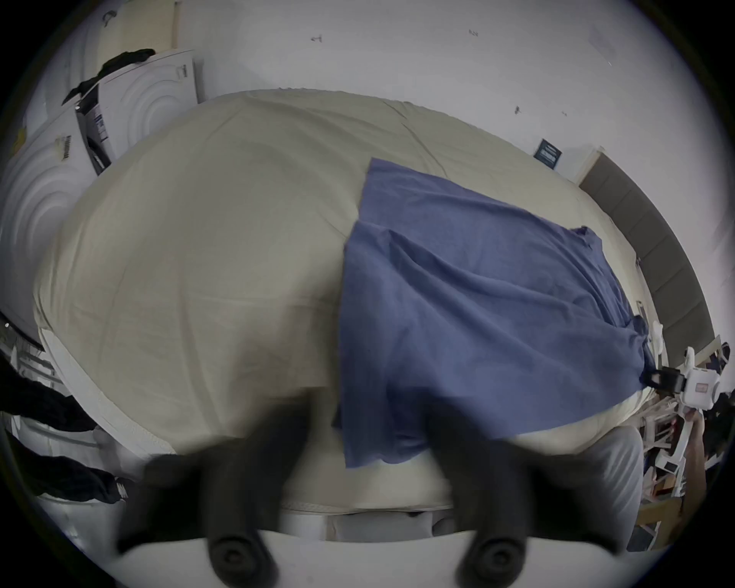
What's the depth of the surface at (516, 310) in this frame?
19.3 cm
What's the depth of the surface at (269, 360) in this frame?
13.3 cm
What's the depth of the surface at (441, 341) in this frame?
15.8 cm
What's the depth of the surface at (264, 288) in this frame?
15.6 cm
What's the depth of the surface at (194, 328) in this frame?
12.9 cm
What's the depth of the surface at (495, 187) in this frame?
31.7 cm
